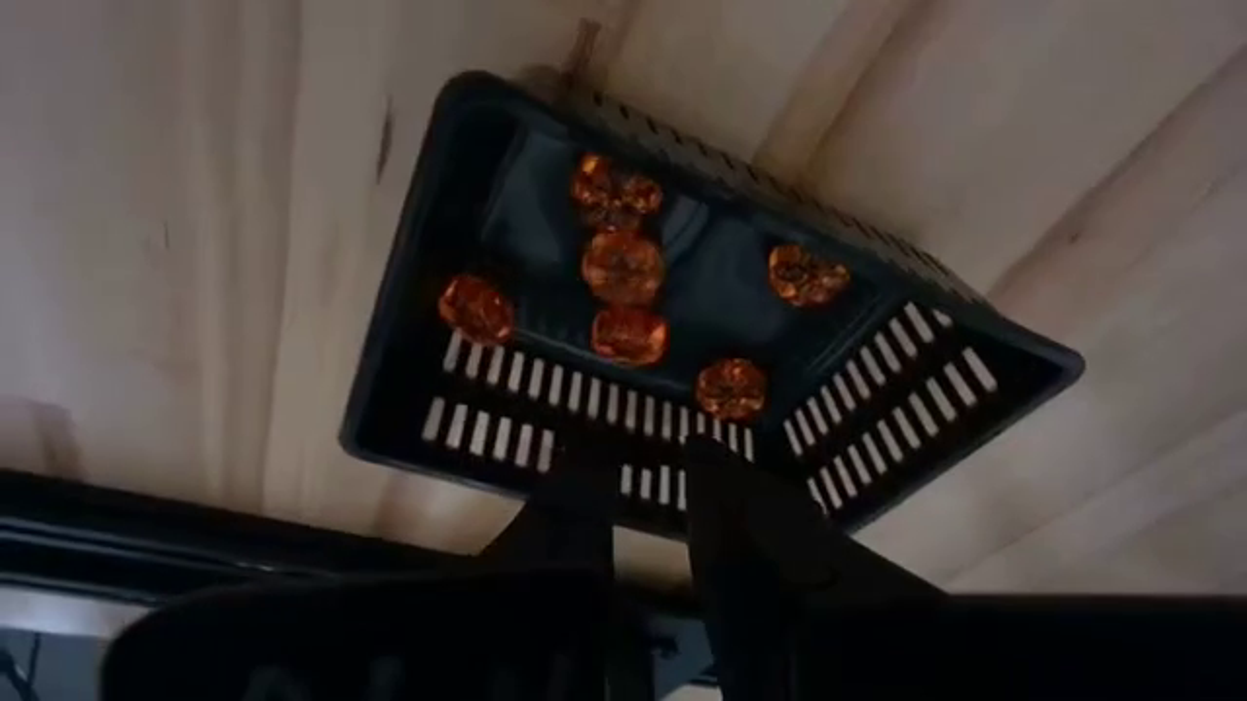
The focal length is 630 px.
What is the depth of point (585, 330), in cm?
20.6
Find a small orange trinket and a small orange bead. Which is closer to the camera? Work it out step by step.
Small orange trinket: pixel (729, 380), depth ~ 21.7 cm
Small orange bead: pixel (474, 308), depth ~ 18.7 cm
Comparison: 18.7 < 21.7
Closer to the camera: small orange bead
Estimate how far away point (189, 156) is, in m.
0.17
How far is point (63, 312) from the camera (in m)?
0.20
